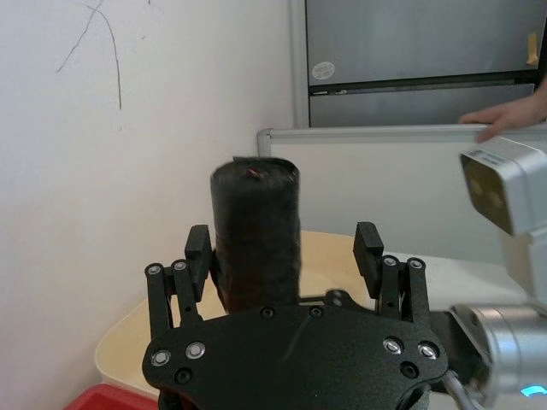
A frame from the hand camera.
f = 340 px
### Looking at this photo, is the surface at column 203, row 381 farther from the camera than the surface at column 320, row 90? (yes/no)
no

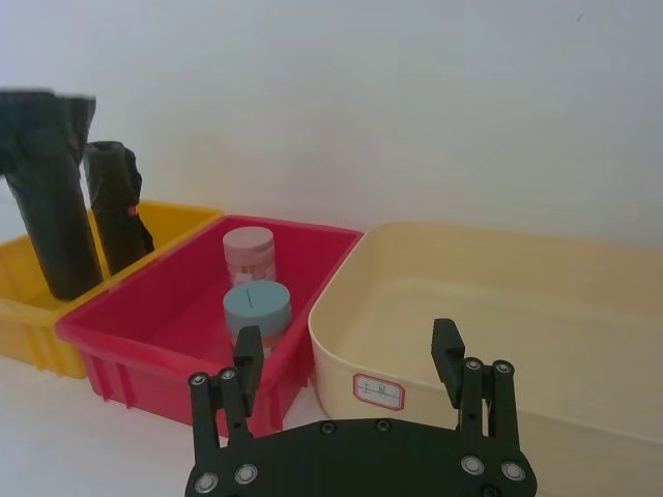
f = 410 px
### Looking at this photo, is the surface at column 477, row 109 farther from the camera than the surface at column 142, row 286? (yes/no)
yes

